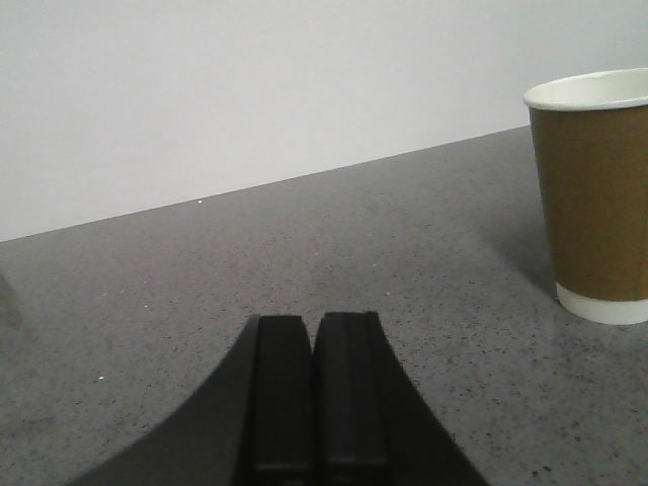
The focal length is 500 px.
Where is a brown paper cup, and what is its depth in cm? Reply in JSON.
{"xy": [591, 191], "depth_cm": 26.2}
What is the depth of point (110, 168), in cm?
69.5
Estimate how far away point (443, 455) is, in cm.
7.0
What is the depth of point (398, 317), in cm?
33.6
